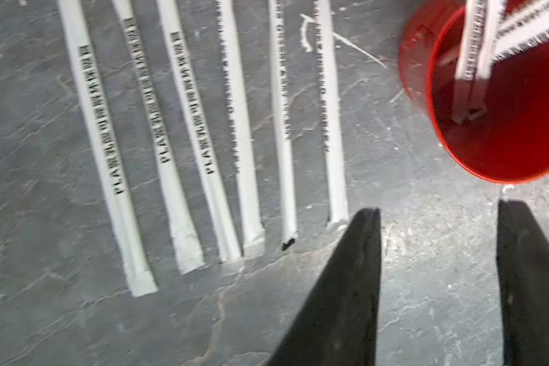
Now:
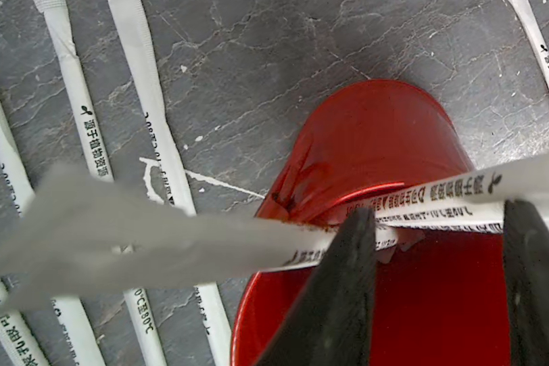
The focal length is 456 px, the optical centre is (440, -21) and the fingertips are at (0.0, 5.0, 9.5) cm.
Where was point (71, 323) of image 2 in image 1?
[238, 118]
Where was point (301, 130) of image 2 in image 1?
[412, 17]
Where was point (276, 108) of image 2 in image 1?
out of view
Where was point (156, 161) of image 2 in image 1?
[313, 17]
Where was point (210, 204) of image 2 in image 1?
[342, 57]
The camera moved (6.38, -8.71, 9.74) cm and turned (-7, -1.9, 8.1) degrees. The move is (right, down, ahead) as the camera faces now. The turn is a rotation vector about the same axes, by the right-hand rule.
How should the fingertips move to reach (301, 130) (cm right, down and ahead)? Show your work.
Same point in image 1: (412, 17)
Lens distortion: small
Without the rotation = (412, 17) rotated by (7, 1.9, -8.1) degrees = (429, -36)
Disparity in y = -36 - 130 = -166 px
Pixels from centre = -36 - (-21) = -15 px
Depth = (focal length * move down - pixels from centre * move ahead) / disparity = (456 * (-8.71) - (-15) * 9.74) / (-166) = (-3971.76 - (-146.1)) / (-166) = -3825.66 / (-166) = 23.0 cm
Right of the camera ~ -7.1 cm
Down from the camera ~ 7.2 cm
From the fingertips = (right, down, depth) - fingertips = (-7.1, 7.2, 23.0) - (0.0, 5.0, 9.5) = (-7.1, 2.2, 13.5) cm
Between the fingers? no
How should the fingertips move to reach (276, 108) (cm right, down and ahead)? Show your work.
Same point in image 1: out of view, so can't triangulate
Estimated depth ~ 23.7 cm
Right of the camera ~ -8.6 cm
Down from the camera ~ 6.3 cm
From the fingertips = (right, down, depth) - fingertips = (-8.6, 6.3, 23.7) - (0.0, 5.0, 9.5) = (-8.6, 1.3, 14.2) cm
Between the fingers? no
